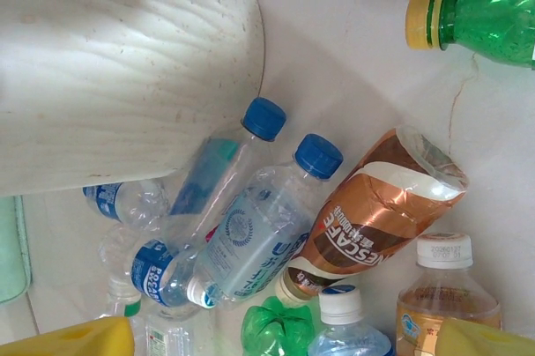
From the wrist cam's point of view, where is the yellow cap relative to the gripper's aim, horizontally and vertically? Use mm.
=> right 74 mm and up 76 mm
Need depth of the yellow cap from the camera. Use mm.
=> approximately 191 mm
Does the green bottle near (277, 334) lie closer than 81 mm to the tips of the claw?
=> no
